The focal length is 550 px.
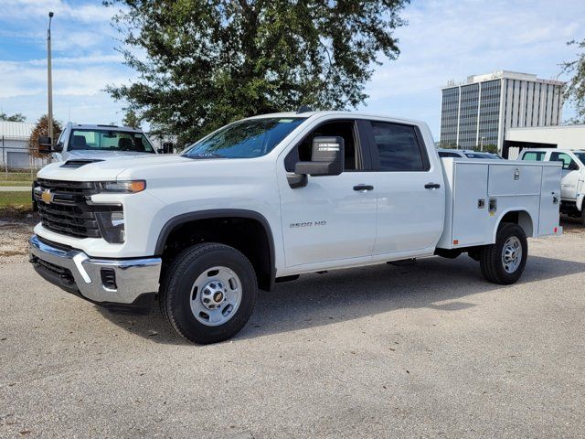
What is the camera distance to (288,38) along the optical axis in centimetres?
1292

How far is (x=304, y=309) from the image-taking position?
577cm

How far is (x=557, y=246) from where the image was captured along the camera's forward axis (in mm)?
11086

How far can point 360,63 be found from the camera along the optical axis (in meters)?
16.7

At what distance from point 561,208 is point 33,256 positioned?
1386 cm

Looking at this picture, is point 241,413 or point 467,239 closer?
point 241,413

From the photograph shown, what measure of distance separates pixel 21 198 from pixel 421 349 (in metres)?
14.3

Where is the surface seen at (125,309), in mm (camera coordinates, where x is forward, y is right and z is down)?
(4227, -1283, 692)

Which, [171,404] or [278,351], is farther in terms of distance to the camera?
[278,351]

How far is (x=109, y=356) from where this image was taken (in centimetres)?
426

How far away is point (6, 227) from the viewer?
427 inches

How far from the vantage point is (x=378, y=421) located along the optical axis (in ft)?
10.9

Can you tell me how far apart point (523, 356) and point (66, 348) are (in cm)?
370

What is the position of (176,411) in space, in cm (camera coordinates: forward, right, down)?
(337, -71, 117)

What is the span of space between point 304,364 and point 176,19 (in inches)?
417

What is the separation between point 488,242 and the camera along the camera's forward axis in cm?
679

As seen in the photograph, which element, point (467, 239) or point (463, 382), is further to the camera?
point (467, 239)

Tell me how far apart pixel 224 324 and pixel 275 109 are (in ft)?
32.5

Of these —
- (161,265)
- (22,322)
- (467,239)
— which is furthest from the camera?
(467,239)

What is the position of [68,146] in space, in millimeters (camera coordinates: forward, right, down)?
(10727, -4380, -1418)

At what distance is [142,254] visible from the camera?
4.16 m

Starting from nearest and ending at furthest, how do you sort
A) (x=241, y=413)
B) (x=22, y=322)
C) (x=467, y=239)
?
1. (x=241, y=413)
2. (x=22, y=322)
3. (x=467, y=239)

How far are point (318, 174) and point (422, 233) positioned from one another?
6.19ft
